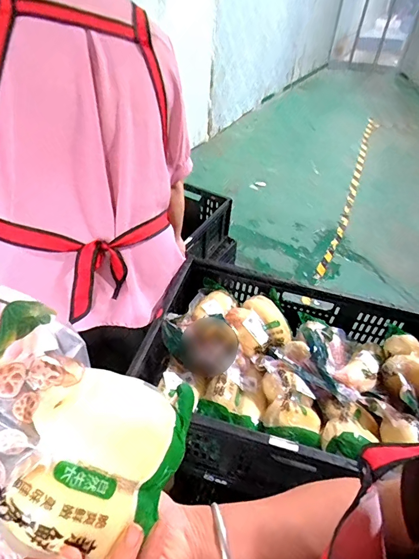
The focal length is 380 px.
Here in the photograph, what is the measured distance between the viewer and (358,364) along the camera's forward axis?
0.77 metres

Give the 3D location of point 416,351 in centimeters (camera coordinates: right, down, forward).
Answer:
(41.3, 14.3, 76.1)

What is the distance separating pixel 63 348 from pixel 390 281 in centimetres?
210.4

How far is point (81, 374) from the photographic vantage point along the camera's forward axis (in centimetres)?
29.7

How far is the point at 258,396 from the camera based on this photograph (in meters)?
0.72

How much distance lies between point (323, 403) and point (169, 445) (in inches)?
19.69

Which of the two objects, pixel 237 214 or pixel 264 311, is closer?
pixel 264 311

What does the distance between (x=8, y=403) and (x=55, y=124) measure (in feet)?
1.63

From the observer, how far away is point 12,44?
0.58m

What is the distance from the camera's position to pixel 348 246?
226.6cm

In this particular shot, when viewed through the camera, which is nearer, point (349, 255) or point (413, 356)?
point (413, 356)

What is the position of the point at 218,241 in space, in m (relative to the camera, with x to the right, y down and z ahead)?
(0.037, -0.161, 1.626)

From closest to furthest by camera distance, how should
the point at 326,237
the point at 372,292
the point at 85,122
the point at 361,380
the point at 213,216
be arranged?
the point at 85,122 < the point at 361,380 < the point at 213,216 < the point at 372,292 < the point at 326,237

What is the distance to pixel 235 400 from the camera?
696 mm

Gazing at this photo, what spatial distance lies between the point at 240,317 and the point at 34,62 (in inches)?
22.47

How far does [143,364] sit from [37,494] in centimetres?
51.7

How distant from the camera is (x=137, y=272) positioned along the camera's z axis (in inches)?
29.73

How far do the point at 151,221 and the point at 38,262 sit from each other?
228mm

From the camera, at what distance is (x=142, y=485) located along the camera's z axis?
0.29 metres

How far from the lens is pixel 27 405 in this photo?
285mm

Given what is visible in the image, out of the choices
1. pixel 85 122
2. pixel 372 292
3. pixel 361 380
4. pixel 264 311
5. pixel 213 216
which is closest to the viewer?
pixel 85 122

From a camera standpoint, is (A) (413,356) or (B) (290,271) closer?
(A) (413,356)

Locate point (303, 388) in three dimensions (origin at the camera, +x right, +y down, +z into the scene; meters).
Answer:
(0.170, 0.196, 0.689)
